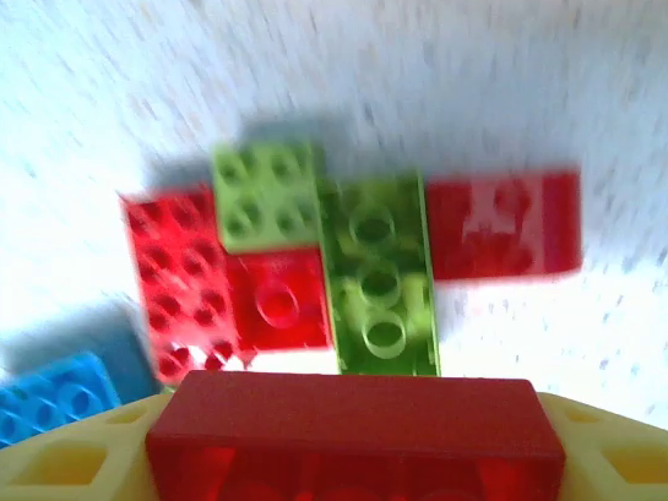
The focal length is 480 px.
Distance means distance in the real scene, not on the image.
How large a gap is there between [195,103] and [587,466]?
0.500 ft

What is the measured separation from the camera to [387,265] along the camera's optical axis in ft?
0.468

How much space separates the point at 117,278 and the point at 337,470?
0.140m

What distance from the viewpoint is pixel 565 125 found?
0.481 ft

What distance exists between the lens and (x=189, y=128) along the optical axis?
0.548 feet

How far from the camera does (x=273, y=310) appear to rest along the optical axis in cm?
15.1

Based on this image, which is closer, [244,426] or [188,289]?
[244,426]

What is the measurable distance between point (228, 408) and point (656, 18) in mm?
158

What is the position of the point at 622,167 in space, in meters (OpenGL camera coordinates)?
(0.090, 0.026, -0.146)

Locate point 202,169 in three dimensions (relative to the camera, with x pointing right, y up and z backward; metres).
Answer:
(-0.046, 0.028, -0.169)

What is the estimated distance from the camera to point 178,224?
0.151 meters

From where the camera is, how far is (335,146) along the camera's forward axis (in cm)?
16.0

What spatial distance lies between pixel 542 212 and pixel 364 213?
5.1cm

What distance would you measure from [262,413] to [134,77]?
0.138 meters

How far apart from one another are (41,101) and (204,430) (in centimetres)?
15.6

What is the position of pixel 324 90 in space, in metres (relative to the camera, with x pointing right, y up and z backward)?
(-0.003, 0.053, -0.157)

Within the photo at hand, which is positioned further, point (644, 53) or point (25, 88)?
point (25, 88)

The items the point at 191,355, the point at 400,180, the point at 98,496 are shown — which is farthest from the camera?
the point at 191,355

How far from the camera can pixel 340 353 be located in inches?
5.81

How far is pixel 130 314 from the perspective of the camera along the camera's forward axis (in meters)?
0.184

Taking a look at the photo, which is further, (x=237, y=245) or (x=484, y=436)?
(x=237, y=245)

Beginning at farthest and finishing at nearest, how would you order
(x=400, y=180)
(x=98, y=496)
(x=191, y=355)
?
(x=191, y=355) → (x=400, y=180) → (x=98, y=496)

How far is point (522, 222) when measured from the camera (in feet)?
0.448
